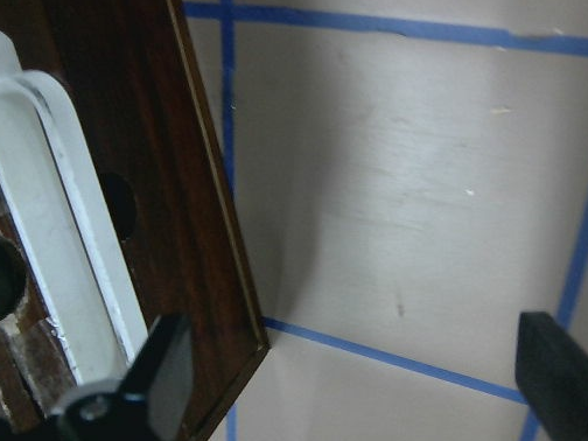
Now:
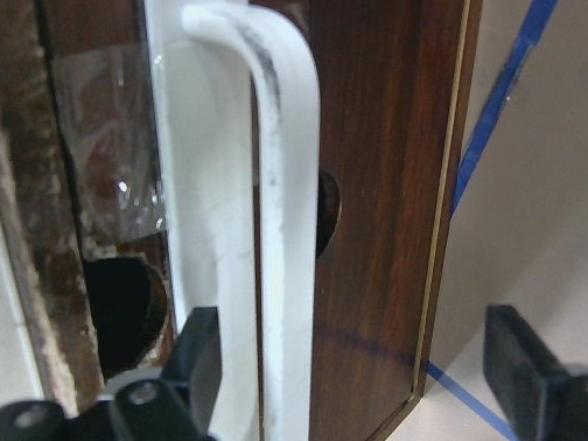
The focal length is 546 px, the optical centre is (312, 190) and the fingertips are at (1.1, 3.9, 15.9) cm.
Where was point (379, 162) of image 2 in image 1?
[156, 165]
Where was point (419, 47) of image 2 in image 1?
[156, 86]
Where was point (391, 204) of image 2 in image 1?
[177, 195]
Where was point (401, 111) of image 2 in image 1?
[160, 129]
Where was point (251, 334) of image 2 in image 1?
[92, 283]
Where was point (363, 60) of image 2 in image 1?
[116, 99]
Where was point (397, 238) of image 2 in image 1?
[192, 219]
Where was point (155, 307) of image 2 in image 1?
[17, 268]
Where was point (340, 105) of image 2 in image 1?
[109, 130]
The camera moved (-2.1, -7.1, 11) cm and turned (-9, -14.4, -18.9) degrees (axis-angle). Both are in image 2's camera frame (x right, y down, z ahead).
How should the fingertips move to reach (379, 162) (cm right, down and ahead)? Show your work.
Match in image 1: (156, 165)
Lens distortion: small
With the camera's turn undone = (156, 165) rotated by (9, 14.4, 18.9) degrees = (323, 54)
Disparity in y = 54 - 162 = -108 px
Pixels from centre = 54 - 190 = -136 px
Depth = (focal length × move down - pixels from centre × move ahead) / disparity = (546 × (-7.1) - (-136) × 11) / (-108) = (-3876.6 - (-1496)) / (-108) = -2380.6 / (-108) = 22.0 cm
Right of the camera = (x - centre x) × depth / focal length = (379 - 312) × 22.0 / 546 = 2.7 cm
Down from the camera = (y - centre y) × depth / focal length = (162 - 190) × 22.0 / 546 = -1.1 cm
Offset = (right, down, depth) - fingertips = (2.7, -1.1, 22.0) - (1.1, 3.9, 15.9) = (1.6, -5.0, 6.1) cm
If I closed now, would that point be between the fingertips? no
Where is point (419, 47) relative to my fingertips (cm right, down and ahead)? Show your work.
Match in image 1: (156, 86)
Lens distortion: small
With the camera's turn undone = (156, 86) rotated by (9, 14.4, 18.9) degrees = (348, -25)
Disparity in y = -25 - 47 = -72 px
Pixels from centre = -25 - 190 = -215 px
Depth = (focal length × move down - pixels from centre × move ahead) / disparity = (546 × (-7.1) - (-215) × 11) / (-72) = (-3876.6 - (-2365)) / (-72) = -1511.6 / (-72) = 21.0 cm
Right of the camera = (x - centre x) × depth / focal length = (419 - 312) × 21.0 / 546 = 4.1 cm
Down from the camera = (y - centre y) × depth / focal length = (47 - 190) × 21.0 / 546 = -5.5 cm
Offset = (right, down, depth) - fingertips = (4.1, -5.5, 21.0) - (1.1, 3.9, 15.9) = (3.0, -9.4, 5.1) cm
If I closed now, would that point be between the fingertips? no
